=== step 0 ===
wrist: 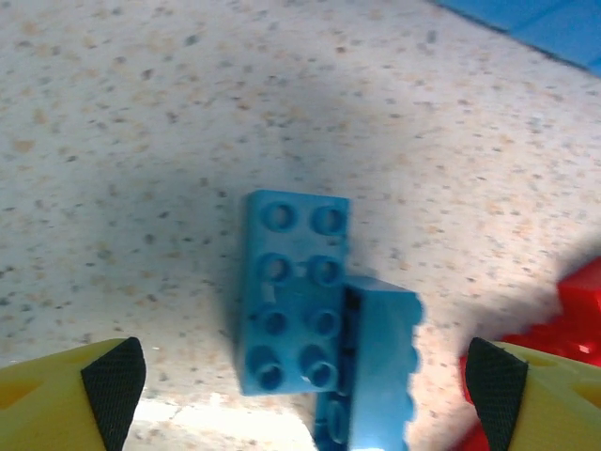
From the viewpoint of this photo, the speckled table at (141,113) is 12 cm away.
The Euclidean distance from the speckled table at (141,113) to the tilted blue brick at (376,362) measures 11 cm.
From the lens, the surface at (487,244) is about 16 cm away.
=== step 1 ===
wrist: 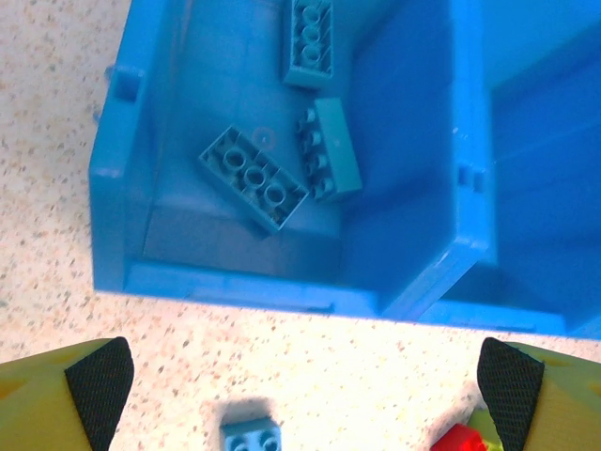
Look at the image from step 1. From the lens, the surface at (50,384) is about 7 cm away.
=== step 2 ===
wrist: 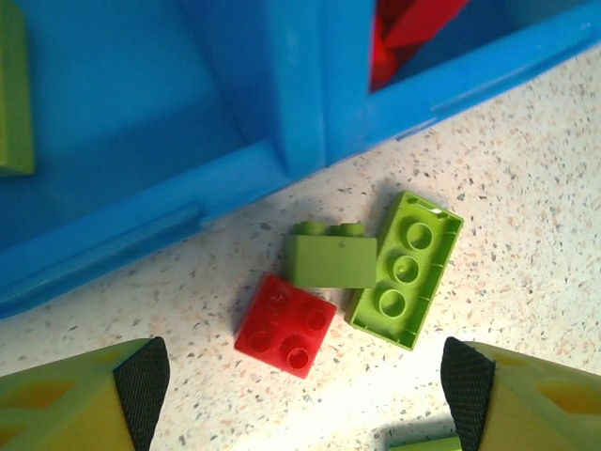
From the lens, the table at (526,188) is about 19 cm away.
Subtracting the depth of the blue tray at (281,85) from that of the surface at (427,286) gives 8 cm.
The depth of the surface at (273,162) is 11 cm.
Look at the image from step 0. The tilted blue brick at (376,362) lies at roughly 11 cm from the camera.
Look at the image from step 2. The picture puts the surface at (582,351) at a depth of 19 cm.
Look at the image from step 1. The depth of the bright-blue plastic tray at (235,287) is 18 cm.
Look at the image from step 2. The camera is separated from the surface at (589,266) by 19 cm.
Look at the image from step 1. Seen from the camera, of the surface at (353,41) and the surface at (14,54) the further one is the surface at (353,41).
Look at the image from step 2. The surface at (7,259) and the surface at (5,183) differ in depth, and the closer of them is the surface at (7,259).
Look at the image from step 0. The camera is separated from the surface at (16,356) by 11 cm.
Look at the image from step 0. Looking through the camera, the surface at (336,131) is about 14 cm away.
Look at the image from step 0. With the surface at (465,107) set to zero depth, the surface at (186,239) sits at -3 cm.
